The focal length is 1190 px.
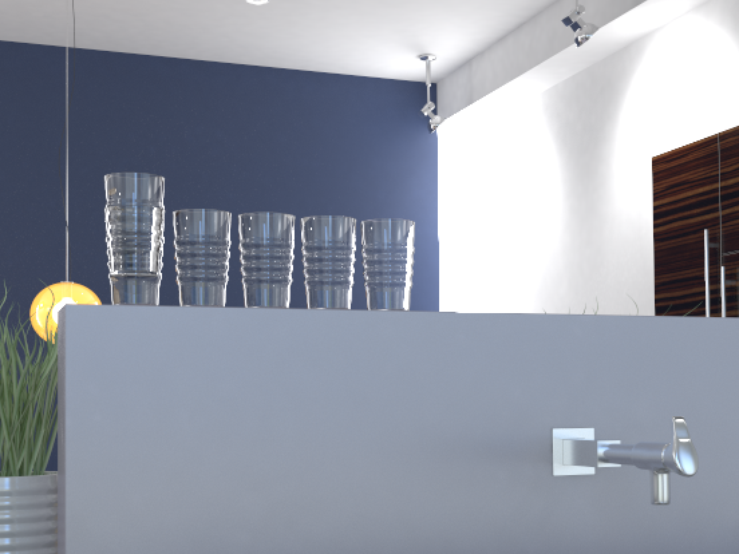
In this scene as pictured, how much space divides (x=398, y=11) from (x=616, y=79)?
4.39ft

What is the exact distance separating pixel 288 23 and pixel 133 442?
6177 millimetres

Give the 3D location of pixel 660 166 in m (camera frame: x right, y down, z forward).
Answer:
(1.53, -0.58, 6.23)

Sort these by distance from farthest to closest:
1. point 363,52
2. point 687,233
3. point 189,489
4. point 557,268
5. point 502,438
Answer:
point 363,52 → point 557,268 → point 687,233 → point 502,438 → point 189,489

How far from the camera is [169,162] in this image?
7.91 m

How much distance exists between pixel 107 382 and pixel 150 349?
6 cm

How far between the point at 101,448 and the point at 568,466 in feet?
1.98

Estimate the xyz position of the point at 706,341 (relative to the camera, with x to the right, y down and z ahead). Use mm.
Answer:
(473, 91, 1644)

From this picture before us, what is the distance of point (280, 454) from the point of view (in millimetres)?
1428

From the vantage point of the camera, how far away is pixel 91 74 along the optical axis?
7.82 meters

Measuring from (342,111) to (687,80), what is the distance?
2.87 m

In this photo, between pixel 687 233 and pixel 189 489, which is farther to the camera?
pixel 687 233

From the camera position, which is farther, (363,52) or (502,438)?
(363,52)

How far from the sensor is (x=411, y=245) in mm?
1541

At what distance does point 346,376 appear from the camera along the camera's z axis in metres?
1.47

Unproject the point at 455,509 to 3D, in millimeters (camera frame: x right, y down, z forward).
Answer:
(110, 296, 1494)

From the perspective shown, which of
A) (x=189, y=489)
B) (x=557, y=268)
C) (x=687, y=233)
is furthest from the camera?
(x=557, y=268)

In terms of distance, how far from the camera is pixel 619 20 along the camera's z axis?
6.29m

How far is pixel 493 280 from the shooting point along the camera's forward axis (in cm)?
830

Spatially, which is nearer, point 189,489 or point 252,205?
point 189,489

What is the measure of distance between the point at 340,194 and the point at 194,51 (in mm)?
1345

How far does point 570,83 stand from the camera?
7330 millimetres

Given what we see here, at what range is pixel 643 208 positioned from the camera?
649 cm
